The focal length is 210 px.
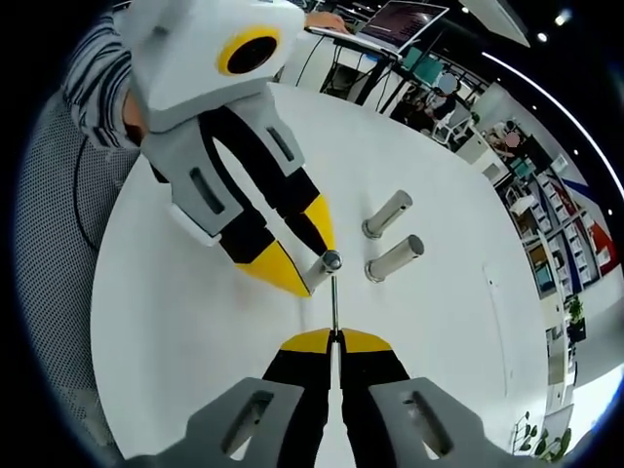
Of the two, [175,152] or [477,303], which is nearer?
[175,152]

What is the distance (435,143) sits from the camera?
1.817 ft

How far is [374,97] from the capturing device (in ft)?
5.115

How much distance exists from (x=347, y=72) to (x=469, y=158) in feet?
7.500

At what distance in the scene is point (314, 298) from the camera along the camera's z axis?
0.171 meters

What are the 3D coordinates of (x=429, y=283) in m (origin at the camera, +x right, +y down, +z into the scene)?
(0.134, 0.057, 0.234)

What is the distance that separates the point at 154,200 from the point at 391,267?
240mm

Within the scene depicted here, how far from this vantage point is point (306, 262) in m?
0.186

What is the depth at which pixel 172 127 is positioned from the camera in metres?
0.066

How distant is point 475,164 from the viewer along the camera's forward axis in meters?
2.478

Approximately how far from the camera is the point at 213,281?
145mm

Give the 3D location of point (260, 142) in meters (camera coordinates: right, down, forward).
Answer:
(-0.037, -0.055, 0.107)

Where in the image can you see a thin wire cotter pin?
(335, 304)

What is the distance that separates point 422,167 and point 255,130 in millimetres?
398

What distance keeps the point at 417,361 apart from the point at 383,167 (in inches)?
11.37

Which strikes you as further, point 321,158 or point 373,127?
point 373,127

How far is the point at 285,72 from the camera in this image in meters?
1.353

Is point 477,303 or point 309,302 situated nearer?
point 309,302
